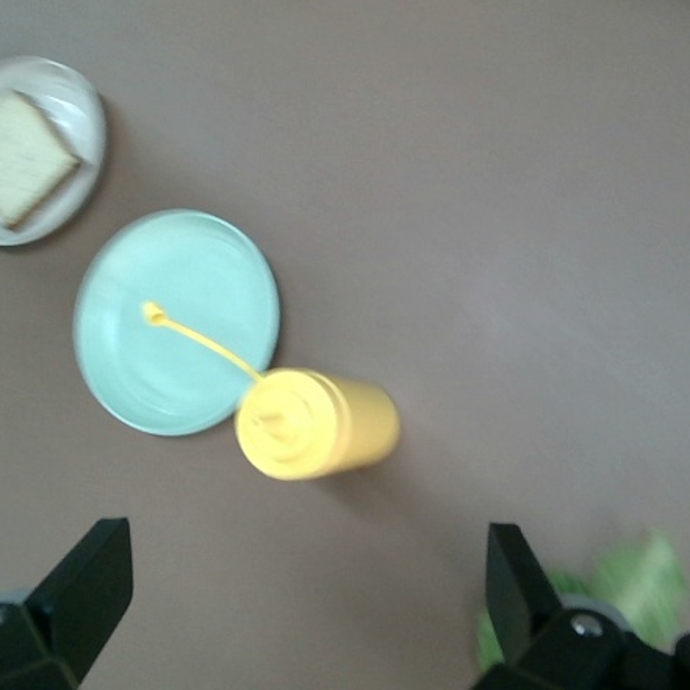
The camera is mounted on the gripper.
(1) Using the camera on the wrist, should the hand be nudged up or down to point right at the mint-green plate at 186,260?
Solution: up
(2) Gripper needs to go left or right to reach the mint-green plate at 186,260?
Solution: left
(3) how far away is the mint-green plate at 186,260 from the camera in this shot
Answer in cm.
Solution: 55.8
